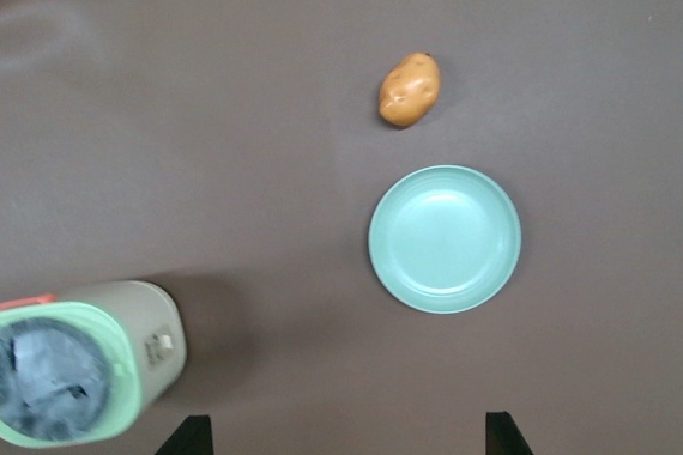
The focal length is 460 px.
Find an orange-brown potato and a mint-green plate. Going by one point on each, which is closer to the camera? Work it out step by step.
Orange-brown potato: at (408, 90), depth ≈ 55.7 cm
Mint-green plate: at (445, 238), depth ≈ 62.5 cm
Compare the depths: 55.7 < 62.5
Closer: orange-brown potato
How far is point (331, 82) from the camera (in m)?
0.606
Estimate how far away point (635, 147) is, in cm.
61.0
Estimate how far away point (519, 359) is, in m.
0.657
